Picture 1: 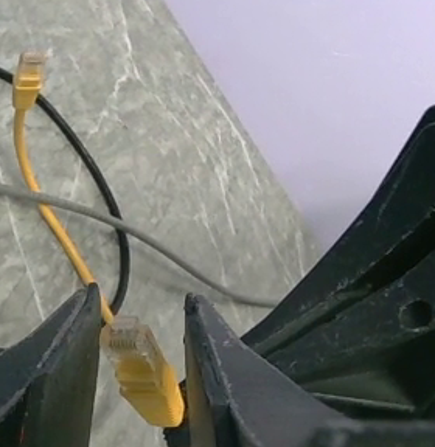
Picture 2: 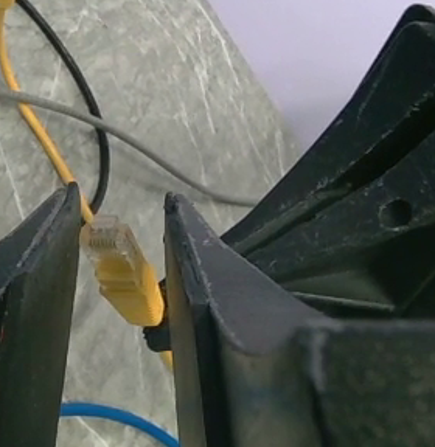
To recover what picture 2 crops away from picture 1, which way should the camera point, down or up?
Up.
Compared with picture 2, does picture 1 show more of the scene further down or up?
Up.
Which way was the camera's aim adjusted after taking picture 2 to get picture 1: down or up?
Up.
